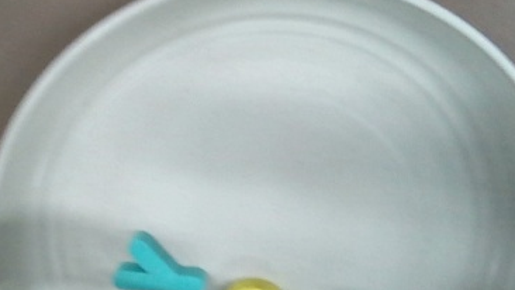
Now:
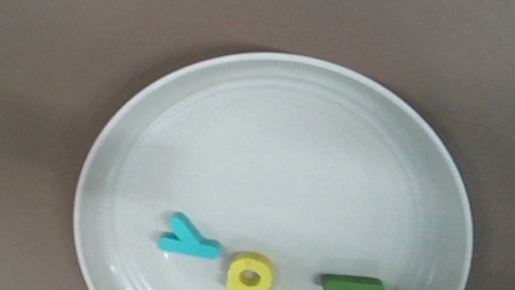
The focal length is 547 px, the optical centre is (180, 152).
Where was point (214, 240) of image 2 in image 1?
[196, 266]
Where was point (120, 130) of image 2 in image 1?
[43, 113]
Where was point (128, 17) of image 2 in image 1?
out of view
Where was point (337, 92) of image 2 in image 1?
[362, 25]
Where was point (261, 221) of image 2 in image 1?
[261, 232]
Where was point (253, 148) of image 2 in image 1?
[243, 125]
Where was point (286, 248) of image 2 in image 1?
[299, 266]
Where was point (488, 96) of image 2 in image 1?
out of view
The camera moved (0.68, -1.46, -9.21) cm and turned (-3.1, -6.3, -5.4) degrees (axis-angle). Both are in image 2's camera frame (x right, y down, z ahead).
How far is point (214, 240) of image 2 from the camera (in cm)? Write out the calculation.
Match in image 1: (196, 266)
Lens distortion: small
With the camera's turn undone = (196, 266) rotated by (3.1, 6.3, 5.4) degrees = (247, 240)
Parallax in x = 247 − 214 = 33 px
Pixels from centre = 247 − 180 = 67 px
Depth = (focal length × move right − pixels from centre × move ahead) / parallax = (547 × 0.68 − 67 × (-9.21)) / 33 = (371.96 − (-617.07)) / 33 = 989.03 / 33 = 30.0 cm
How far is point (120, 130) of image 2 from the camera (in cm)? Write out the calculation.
Match in image 1: (43, 113)
Lens distortion: small
With the camera's turn undone = (43, 113) rotated by (3.1, 6.3, 5.4) degrees = (110, 74)
Parallax in y = 74 − 130 = -56 px
Pixels from centre = 74 − 152 = -78 px
Depth = (focal length × move down − pixels from centre × move ahead) / parallax = (547 × (-1.46) − (-78) × (-9.21)) / (-56) = (-798.62 − 718.38) / (-56) = -1517 / (-56) = 27.1 cm
